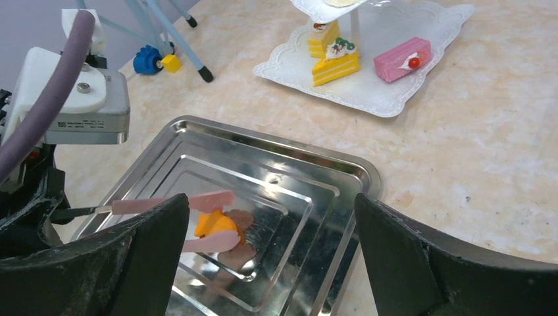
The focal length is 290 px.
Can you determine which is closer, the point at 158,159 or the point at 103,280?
the point at 103,280

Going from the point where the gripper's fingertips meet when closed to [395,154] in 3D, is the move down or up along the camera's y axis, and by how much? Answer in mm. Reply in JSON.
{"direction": "up", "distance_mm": 27}

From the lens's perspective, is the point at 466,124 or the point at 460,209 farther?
the point at 466,124

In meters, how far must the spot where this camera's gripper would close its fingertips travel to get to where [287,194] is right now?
0.189

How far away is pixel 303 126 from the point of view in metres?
0.395

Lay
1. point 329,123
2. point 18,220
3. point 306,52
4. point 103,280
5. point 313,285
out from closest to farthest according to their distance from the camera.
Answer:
1. point 103,280
2. point 18,220
3. point 313,285
4. point 329,123
5. point 306,52

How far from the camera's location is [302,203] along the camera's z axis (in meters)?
0.325

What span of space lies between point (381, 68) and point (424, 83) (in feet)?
0.199

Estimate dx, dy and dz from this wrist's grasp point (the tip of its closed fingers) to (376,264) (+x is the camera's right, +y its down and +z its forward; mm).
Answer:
(44, 23, -31)

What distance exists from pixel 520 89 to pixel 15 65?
2.783 feet

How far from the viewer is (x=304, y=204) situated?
323 millimetres

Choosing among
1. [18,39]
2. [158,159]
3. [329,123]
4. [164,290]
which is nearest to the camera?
[164,290]

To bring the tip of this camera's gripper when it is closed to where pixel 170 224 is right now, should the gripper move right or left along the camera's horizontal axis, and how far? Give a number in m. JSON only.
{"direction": "left", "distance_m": 0.042}

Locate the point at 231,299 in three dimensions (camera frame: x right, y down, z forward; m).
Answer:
(-0.047, 0.140, 0.283)

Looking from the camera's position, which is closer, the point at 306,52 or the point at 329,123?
the point at 329,123

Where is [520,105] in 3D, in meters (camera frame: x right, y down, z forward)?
(0.275, -0.063, 0.320)

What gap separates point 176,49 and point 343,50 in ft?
1.371

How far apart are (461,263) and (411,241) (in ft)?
0.076

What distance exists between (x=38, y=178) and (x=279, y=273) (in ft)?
0.700

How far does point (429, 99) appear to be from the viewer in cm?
36.1

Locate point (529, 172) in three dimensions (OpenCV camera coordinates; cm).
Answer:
(24.5, 1.2, 27.5)

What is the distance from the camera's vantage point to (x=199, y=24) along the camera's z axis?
685 millimetres

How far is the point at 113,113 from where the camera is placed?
0.142m

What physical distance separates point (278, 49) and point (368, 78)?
6.55 inches

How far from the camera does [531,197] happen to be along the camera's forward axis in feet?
0.859

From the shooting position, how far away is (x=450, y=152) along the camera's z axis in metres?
0.310

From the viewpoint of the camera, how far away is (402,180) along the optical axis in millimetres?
308
